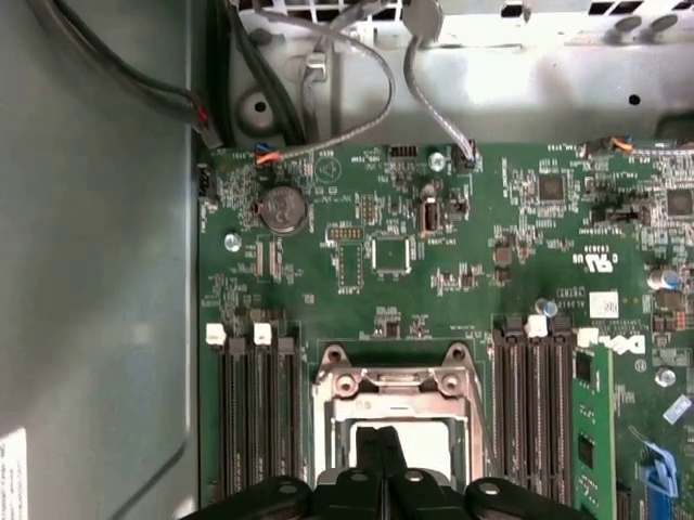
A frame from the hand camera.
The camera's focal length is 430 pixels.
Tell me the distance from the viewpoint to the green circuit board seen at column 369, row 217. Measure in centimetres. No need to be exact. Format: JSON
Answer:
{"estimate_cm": 20}
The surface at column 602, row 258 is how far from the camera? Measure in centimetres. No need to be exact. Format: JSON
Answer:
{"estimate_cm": 19}
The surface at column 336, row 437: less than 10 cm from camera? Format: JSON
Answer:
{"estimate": false}
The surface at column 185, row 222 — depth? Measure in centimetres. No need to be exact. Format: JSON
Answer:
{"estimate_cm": 19}
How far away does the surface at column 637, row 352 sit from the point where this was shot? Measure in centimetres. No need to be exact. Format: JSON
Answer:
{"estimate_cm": 19}
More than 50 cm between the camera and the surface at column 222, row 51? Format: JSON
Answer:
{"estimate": false}
